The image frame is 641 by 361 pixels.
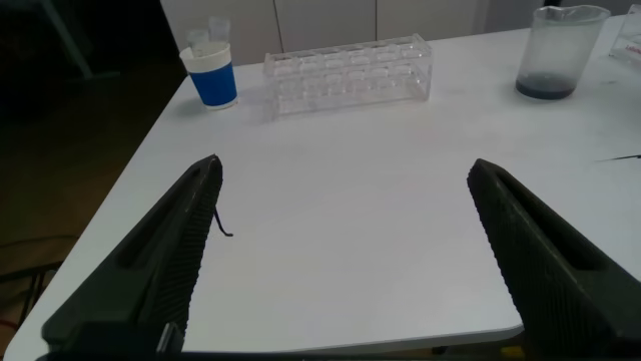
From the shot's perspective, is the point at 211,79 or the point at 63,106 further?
the point at 63,106

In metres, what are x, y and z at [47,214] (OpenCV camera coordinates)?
(-1.335, 0.174, 1.603)

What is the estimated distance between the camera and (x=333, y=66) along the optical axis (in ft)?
1.52

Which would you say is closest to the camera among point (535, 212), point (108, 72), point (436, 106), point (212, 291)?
point (535, 212)

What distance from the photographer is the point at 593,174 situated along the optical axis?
33.3 centimetres

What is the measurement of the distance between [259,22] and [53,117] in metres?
2.12

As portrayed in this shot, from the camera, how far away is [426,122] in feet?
1.44

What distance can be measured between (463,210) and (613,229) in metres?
0.12

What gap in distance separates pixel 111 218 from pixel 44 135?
8.270 feet

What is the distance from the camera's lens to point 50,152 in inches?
80.79

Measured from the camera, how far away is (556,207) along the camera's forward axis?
309mm

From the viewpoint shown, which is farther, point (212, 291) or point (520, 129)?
point (520, 129)

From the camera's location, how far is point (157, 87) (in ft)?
8.61

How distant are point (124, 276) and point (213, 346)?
0.21 metres

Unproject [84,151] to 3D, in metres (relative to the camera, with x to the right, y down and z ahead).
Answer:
(-1.443, -0.172, 2.015)

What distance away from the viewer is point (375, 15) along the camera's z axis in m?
1.30

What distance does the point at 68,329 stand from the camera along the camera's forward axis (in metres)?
0.06

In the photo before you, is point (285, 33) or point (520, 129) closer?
point (520, 129)

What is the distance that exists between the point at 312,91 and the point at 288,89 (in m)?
0.04

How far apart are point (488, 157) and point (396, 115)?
139mm

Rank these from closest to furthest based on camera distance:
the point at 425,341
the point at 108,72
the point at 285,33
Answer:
the point at 425,341, the point at 285,33, the point at 108,72

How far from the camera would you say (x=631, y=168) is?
1.092 ft

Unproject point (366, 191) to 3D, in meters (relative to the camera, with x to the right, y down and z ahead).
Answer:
(0.056, 0.013, 0.354)
